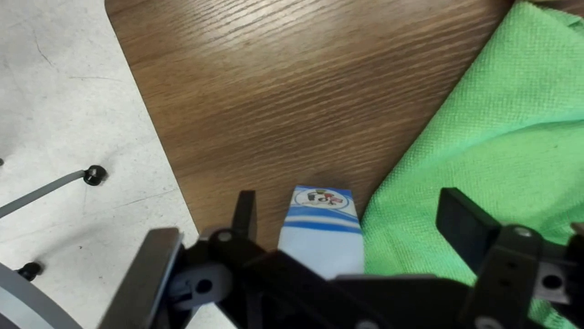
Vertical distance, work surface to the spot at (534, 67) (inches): 0.8
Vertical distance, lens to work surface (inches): 8.6
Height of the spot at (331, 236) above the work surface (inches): 3.3
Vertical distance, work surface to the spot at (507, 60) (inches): 0.7
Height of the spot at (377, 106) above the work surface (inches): 0.0
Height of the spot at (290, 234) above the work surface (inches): 3.3
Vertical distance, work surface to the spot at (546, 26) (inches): 0.7
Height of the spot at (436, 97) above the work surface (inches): 0.0
